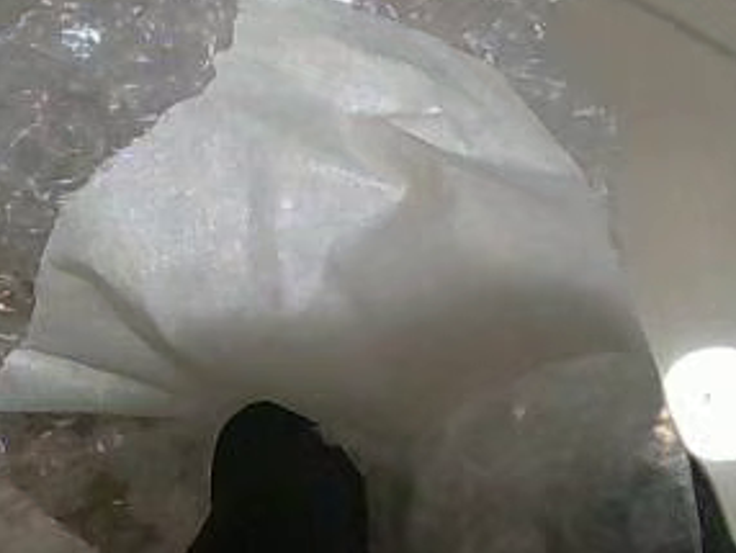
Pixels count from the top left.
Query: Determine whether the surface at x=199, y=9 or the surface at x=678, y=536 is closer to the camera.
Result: the surface at x=678, y=536
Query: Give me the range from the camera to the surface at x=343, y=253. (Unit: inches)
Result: around 3.5 inches
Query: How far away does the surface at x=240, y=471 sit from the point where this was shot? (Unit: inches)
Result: around 3.1 inches
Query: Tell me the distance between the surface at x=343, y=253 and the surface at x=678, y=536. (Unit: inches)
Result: around 1.5 inches
